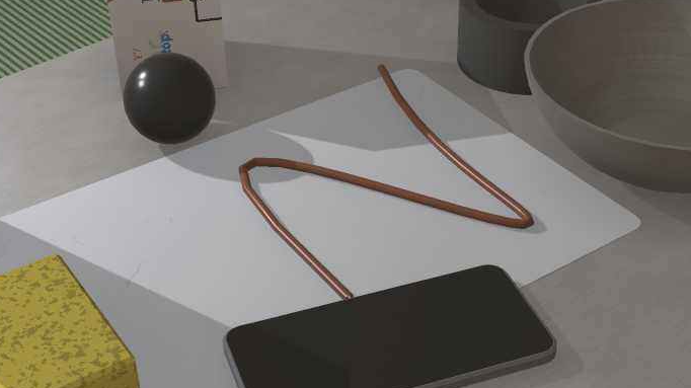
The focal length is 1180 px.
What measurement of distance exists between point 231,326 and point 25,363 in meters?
0.107

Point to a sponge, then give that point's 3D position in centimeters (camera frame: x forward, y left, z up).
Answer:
(41, 353), at (54.8, 14.1, -7.3)

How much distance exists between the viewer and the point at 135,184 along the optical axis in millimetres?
709

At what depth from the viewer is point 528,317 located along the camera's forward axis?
1.942 ft

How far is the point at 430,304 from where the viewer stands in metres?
0.602

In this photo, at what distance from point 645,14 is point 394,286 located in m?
0.274

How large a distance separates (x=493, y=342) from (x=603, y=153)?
0.447ft

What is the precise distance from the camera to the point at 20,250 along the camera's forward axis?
0.659 m

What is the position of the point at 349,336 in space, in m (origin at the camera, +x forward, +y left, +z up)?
(0.584, -0.002, -0.071)

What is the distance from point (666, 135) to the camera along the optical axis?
0.732 meters

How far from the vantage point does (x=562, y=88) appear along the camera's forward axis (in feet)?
2.431

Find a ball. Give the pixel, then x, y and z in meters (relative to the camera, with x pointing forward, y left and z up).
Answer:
[169, 98], at (0.706, 0.105, 0.057)

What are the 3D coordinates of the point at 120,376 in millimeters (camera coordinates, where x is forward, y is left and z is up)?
(544, 103, -84)

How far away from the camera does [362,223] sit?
0.672 metres

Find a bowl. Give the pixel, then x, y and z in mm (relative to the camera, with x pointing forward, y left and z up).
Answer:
[678,90], at (761, -216, 67)

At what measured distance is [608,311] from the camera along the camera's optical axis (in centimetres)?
60.7

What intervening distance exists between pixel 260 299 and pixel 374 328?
68 mm
